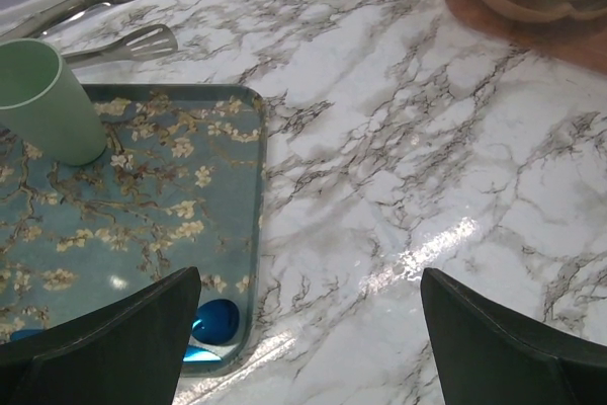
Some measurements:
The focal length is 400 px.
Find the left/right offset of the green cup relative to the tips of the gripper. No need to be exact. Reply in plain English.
The off-center distance of the green cup from the gripper centerline is 23 centimetres to the left.
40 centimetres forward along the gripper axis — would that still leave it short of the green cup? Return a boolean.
false
